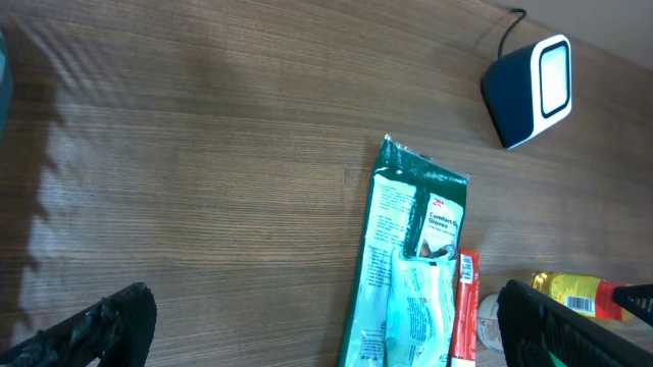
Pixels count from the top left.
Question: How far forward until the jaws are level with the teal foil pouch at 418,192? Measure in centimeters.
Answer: Close to 25.9 centimeters.

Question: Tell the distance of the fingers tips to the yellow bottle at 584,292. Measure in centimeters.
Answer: Distance is 43.4 centimeters.

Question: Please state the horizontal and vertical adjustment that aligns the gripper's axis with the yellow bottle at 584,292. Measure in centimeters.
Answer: To center the yellow bottle at 584,292 on the tool axis, the gripper moves 30.4 centimeters to the right and 21.4 centimeters down.

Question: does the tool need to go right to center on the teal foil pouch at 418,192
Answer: Yes.

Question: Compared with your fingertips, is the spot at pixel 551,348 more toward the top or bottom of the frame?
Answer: The spot at pixel 551,348 is closer to the bottom edge than the fingertips.

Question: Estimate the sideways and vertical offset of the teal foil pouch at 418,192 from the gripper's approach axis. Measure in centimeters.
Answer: You'd move 10.1 centimeters to the right and 9.9 centimeters down.

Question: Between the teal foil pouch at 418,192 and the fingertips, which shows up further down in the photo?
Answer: In the photo, the fingertips appear further down.

